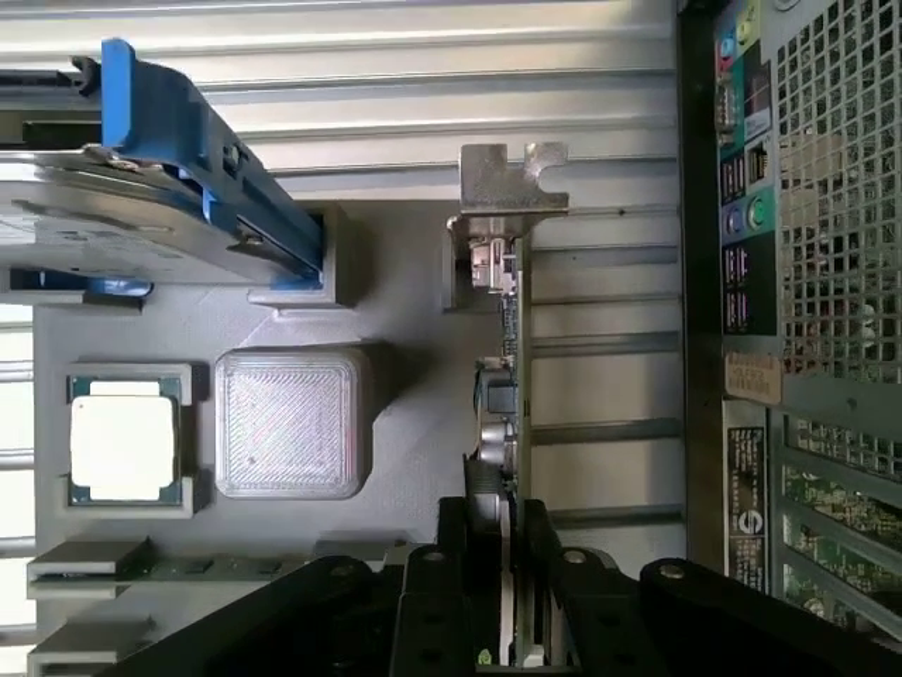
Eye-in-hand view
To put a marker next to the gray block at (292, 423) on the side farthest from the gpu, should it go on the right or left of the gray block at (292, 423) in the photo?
left
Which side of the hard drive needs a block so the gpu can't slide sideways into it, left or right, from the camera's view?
right
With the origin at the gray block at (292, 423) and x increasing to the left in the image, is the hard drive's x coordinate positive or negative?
positive
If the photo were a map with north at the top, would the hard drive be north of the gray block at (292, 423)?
yes
